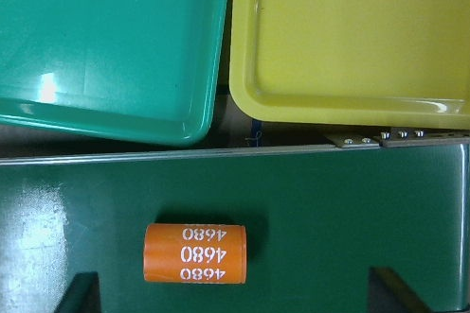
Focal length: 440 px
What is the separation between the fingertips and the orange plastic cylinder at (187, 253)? Looks like 7.5 inches.
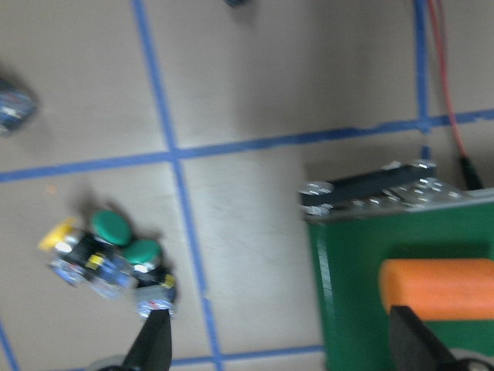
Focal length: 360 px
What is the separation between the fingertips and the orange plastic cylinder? Looks like 7.0 inches.
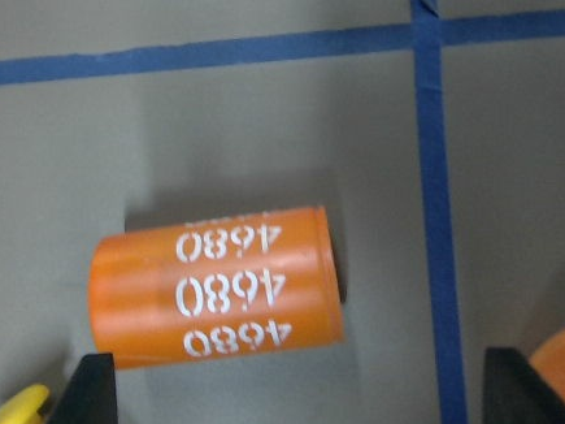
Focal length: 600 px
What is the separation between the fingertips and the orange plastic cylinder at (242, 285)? Looks like 1.4 inches.
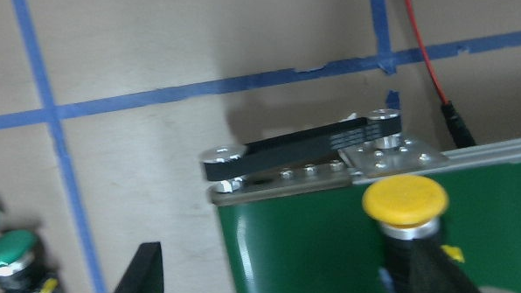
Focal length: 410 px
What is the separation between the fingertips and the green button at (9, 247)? Looks like 9.6 inches.
